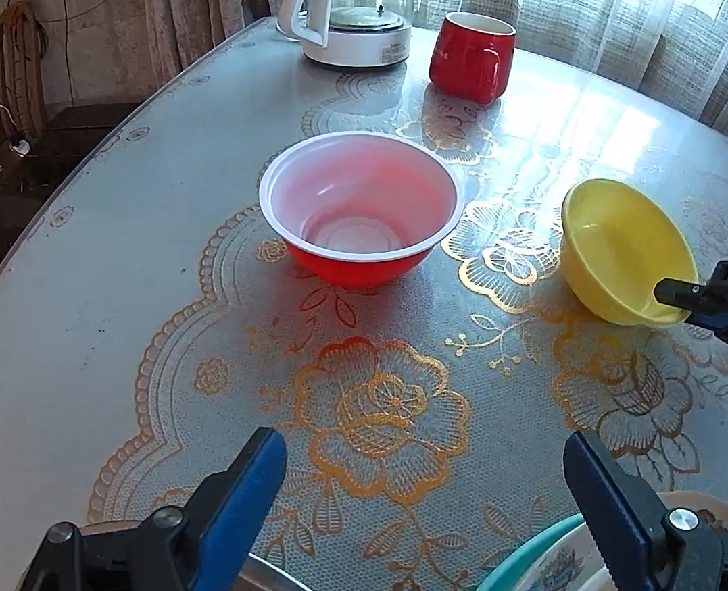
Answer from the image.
When pixel [167, 263] and pixel [318, 538] are compared by distance to the camera, the closer is pixel [318, 538].
Of pixel [448, 531] and pixel [137, 348], the more distant from the viewpoint is pixel [137, 348].
The distance separating pixel [478, 317] and pixel [137, 348] is roughly 20.7cm.
Looking through the camera, pixel [311, 558] is about 16.1cm away.
The depth at pixel [716, 448] is 18.4cm.
The depth of pixel [478, 317] is 24.2cm.
From pixel [716, 448] to pixel [311, 558] it is 25.7cm.
